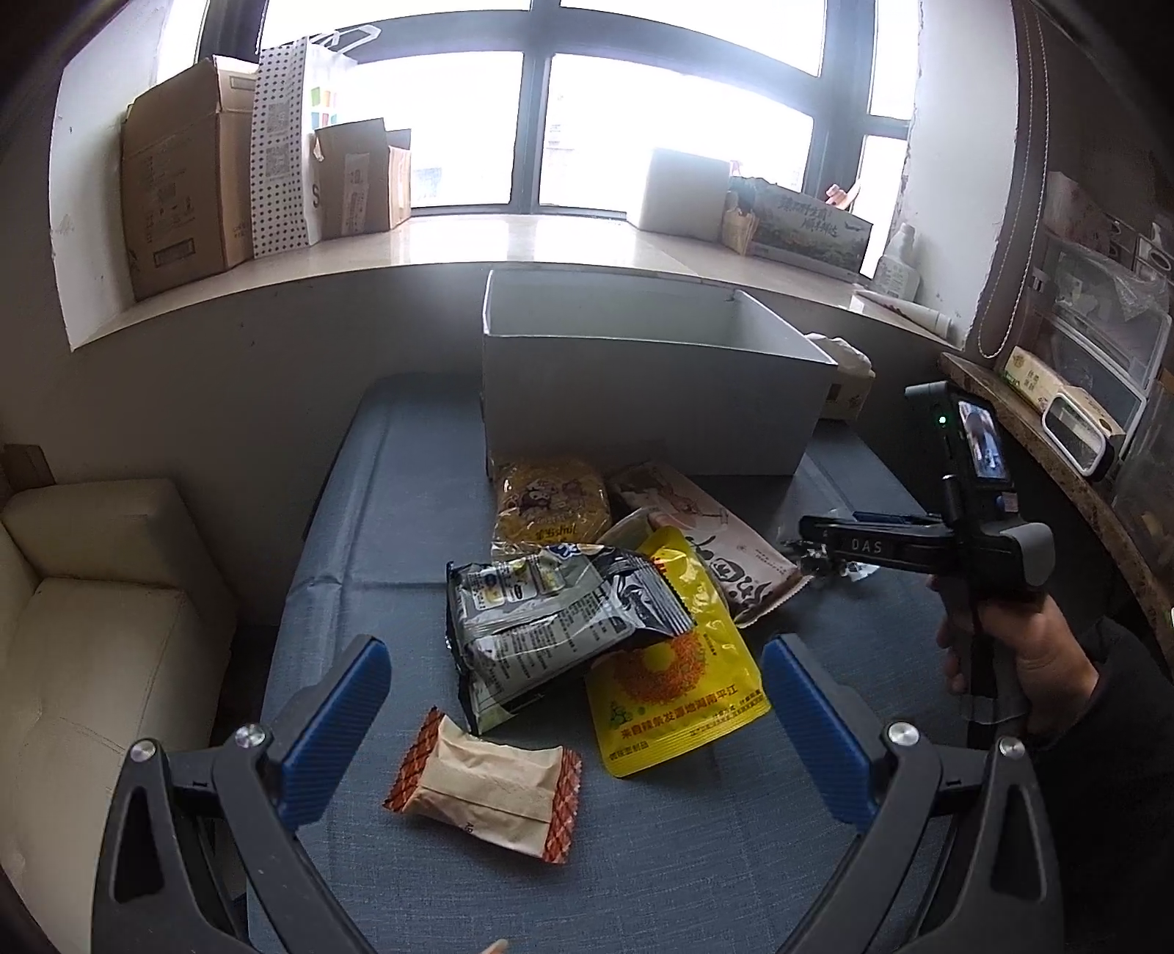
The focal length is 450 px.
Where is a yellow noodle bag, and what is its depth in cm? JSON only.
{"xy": [551, 503], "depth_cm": 30.7}
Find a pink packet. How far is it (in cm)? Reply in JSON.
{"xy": [720, 547], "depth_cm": 29.0}
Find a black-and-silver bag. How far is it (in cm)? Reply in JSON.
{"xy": [558, 617], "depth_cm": 22.9}
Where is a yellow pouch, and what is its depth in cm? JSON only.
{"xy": [676, 690], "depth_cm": 20.8}
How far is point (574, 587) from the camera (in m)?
0.245
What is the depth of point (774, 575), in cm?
26.7
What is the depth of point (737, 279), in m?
0.485
